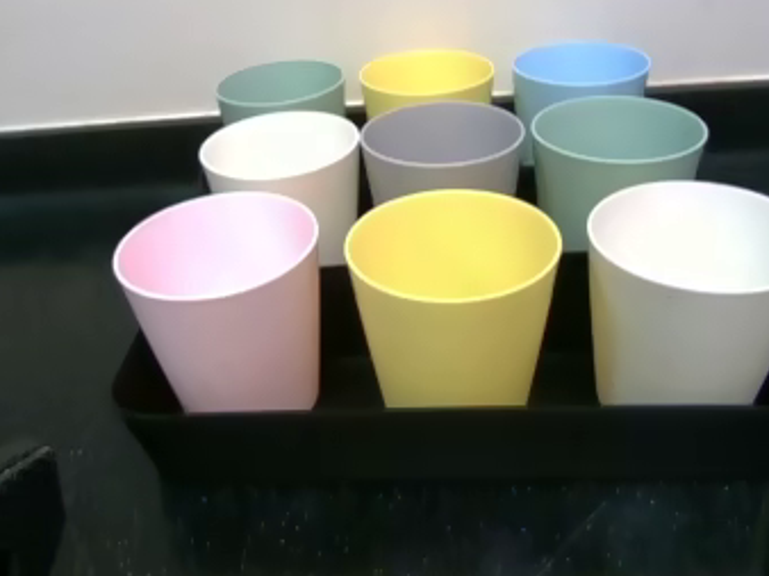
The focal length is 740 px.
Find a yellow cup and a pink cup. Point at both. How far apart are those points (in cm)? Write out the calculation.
Yellow cup: pixel (451, 249), depth ~ 30.8 cm
Pink cup: pixel (215, 262), depth ~ 31.4 cm
Offset across the image ~ 10.0 cm
Depth offset = 31.4 - 30.8 = 0.6 cm
Distance = sqrt(offset across the image**2 + depth offset**2) = sqrt(10.0**2 + 0.6**2) = 10.0 cm
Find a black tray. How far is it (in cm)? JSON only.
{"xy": [563, 440], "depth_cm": 27.2}
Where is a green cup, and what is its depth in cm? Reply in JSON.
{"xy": [619, 124], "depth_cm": 37.5}
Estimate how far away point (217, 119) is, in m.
0.525
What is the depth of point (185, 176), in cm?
54.0
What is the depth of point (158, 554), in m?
0.270
